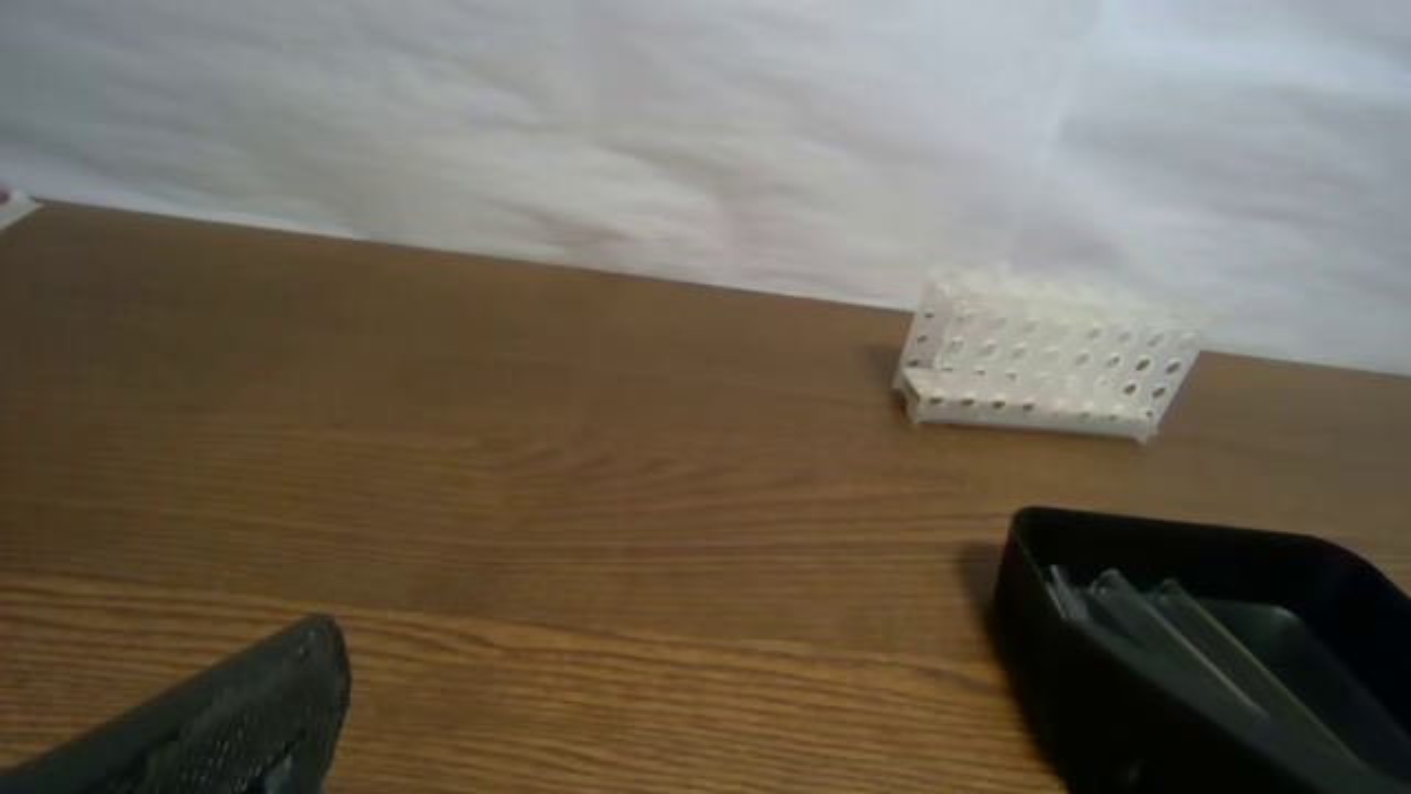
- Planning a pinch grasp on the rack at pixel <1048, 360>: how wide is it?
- I'd say 0.098 m.
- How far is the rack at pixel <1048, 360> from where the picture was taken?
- Estimated at 0.465 m.
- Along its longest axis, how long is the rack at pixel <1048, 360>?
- around 0.181 m
